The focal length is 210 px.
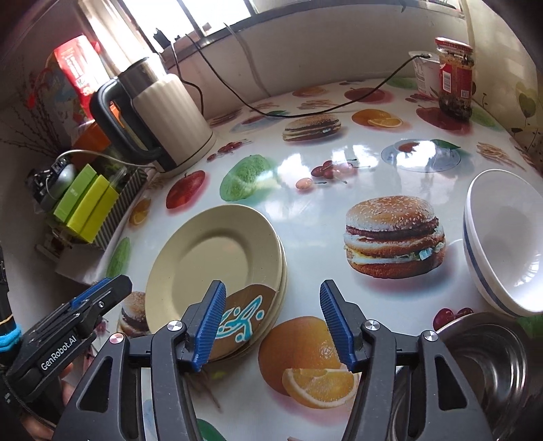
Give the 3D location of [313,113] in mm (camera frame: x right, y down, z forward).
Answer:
(73, -205, 320)

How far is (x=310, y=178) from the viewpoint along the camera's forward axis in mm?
231

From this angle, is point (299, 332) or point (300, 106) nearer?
point (299, 332)

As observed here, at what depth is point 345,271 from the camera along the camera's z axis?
15.8cm

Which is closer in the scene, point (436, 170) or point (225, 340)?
point (225, 340)

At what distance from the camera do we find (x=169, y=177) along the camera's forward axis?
37.7cm

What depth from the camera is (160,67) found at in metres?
0.252

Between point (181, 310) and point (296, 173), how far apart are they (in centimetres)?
19.7

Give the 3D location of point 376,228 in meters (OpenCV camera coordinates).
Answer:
(0.093, -0.002, 0.168)

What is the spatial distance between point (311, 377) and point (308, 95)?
48.0cm

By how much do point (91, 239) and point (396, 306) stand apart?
0.551 metres

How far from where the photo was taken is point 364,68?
0.345 metres

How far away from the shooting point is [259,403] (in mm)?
120

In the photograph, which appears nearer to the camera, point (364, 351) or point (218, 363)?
point (364, 351)

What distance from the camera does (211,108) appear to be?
48.6 cm

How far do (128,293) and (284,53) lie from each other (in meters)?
0.534

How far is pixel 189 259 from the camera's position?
0.200 meters
